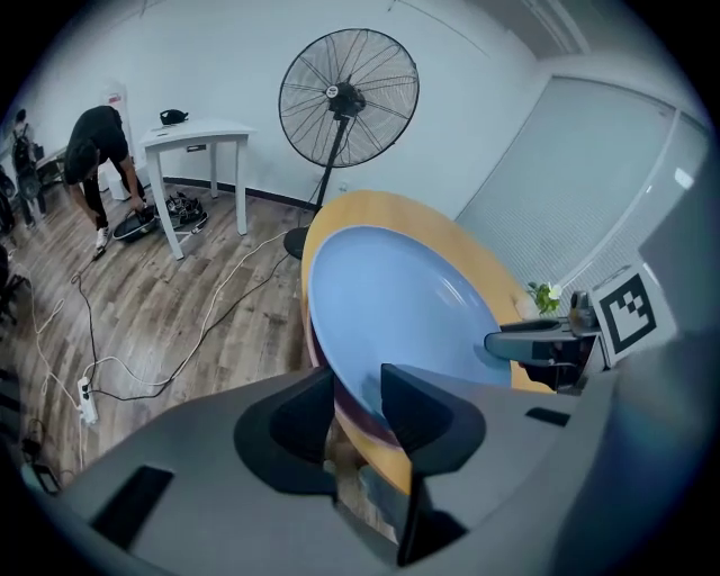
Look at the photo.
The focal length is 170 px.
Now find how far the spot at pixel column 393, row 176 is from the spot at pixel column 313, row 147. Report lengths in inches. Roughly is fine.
33
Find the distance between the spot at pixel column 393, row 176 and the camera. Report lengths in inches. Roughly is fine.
54
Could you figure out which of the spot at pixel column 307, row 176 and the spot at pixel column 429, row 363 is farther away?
spot at pixel column 307, row 176
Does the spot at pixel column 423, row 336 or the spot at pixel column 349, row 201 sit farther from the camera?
spot at pixel column 349, row 201
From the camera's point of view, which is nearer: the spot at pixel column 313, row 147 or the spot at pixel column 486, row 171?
spot at pixel column 313, row 147
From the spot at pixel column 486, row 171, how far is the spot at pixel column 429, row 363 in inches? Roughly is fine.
72
